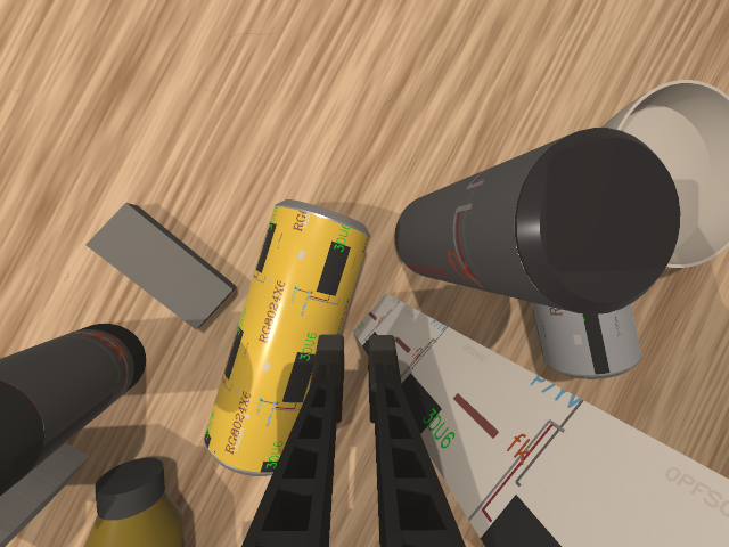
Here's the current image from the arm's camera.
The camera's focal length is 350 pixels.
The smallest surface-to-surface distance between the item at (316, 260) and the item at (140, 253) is 1.2 cm.
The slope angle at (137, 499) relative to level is 33°.
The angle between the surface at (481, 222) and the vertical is 0°.
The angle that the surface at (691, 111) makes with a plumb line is 15°.
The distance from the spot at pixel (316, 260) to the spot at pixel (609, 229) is 11.2 cm.
